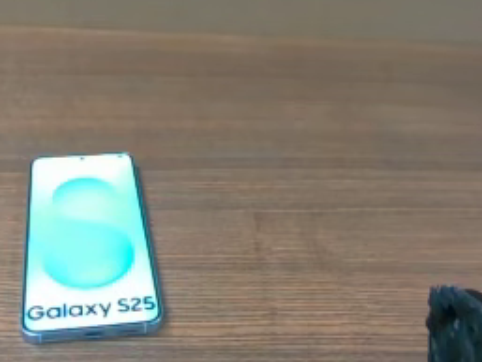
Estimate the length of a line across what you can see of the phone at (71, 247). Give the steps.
True span ≈ 7.0 cm
Opposite edges: (24, 251), (150, 242)
Span in the image = √((150 - 24)² + (251 - 242)²) = 126 px
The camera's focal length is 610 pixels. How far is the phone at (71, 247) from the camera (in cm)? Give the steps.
Depth = focal length · true span / span in the image = 610 · 7.0 / 126 = 33.9 cm
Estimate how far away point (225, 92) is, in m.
0.523
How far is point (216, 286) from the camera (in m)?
0.330
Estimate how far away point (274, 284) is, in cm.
33.4
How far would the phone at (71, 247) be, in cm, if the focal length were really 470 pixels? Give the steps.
Depth = focal length · true span / span in the image = 470 · 7.0 / 126 = 26.1 cm
